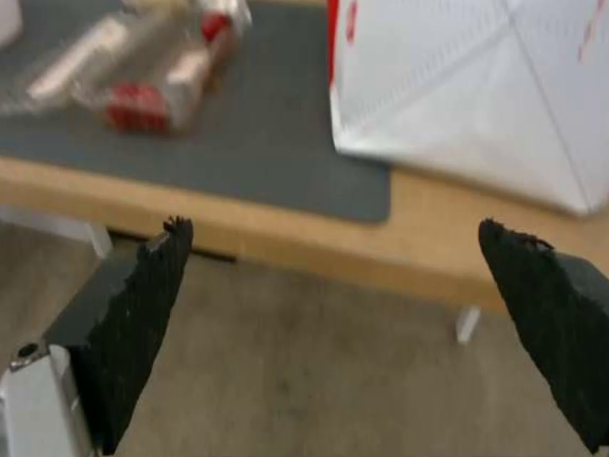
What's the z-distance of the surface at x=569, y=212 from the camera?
254 millimetres.

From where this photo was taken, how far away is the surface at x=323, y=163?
287 millimetres.

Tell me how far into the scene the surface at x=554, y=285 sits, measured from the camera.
89 millimetres.

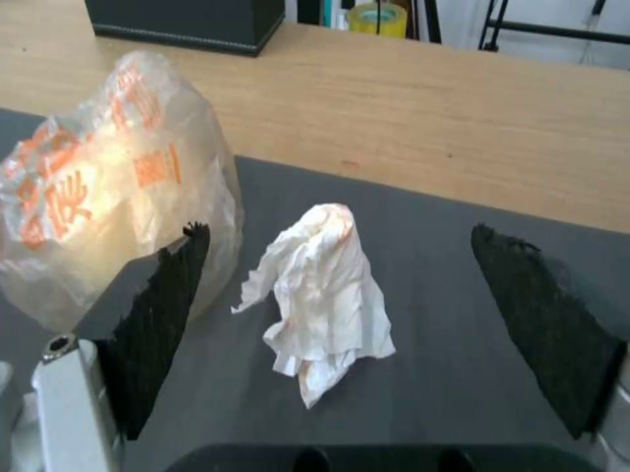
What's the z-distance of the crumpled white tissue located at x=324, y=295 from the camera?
124 millimetres.

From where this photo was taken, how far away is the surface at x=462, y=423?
121 millimetres.

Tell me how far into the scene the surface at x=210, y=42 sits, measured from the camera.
344 millimetres.

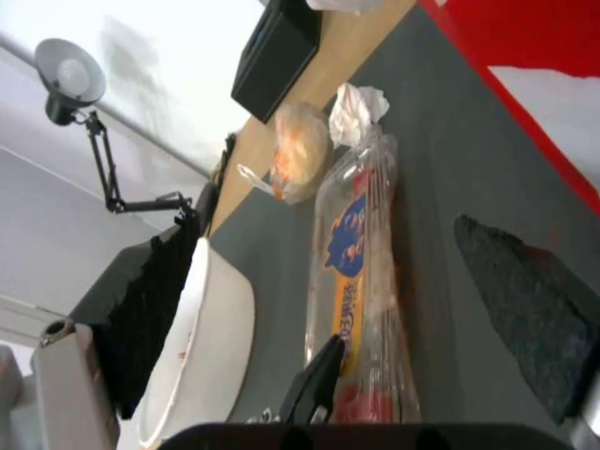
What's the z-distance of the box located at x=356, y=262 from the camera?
250 millimetres.

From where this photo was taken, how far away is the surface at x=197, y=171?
1082 millimetres.

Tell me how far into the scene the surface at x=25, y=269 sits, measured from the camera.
975 millimetres.

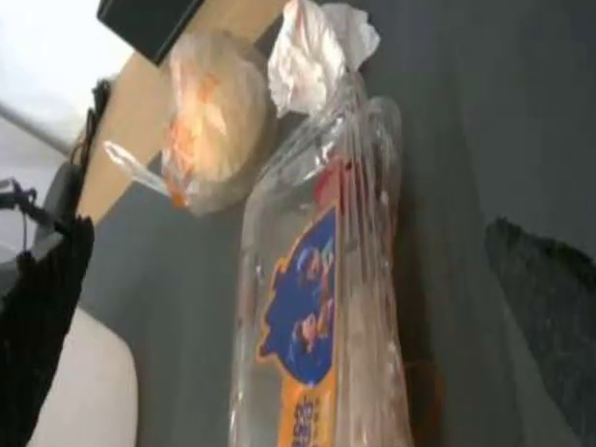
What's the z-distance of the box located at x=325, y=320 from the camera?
201 millimetres.

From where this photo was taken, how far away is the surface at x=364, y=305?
191 millimetres.

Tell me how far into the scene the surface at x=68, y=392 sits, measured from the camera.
326 millimetres.

